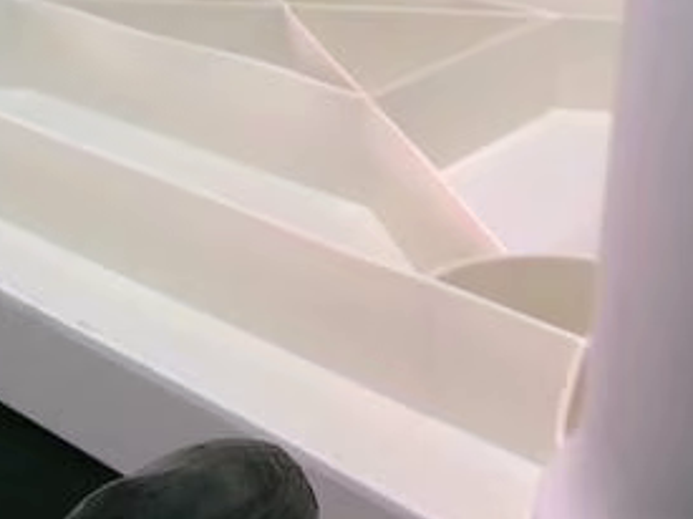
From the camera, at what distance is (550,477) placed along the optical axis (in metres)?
0.106

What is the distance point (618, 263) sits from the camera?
0.283 feet

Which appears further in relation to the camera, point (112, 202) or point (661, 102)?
point (112, 202)

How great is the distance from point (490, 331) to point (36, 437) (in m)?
0.090

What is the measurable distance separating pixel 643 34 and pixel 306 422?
0.077 meters

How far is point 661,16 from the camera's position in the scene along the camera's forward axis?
76 mm

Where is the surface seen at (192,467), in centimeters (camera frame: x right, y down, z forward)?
(-1.3, 1.8, 8.8)

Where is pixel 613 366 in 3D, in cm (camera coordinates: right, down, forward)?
(2.4, 1.0, 9.0)

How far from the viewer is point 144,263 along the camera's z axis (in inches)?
8.05

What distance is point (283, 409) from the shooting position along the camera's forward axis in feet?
0.466

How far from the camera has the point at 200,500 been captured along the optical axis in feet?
0.264

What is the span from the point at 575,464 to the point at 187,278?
4.36 inches

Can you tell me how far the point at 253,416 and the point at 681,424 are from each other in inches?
2.76

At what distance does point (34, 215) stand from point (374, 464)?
11.8 cm

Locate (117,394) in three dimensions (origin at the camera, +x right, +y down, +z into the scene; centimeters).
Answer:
(-3.5, 2.1, 16.4)

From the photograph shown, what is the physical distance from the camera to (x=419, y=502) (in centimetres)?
12.4

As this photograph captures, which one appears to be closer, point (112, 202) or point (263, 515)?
point (263, 515)

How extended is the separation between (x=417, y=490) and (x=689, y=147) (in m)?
0.064

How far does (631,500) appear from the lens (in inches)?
3.58

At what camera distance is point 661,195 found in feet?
0.260
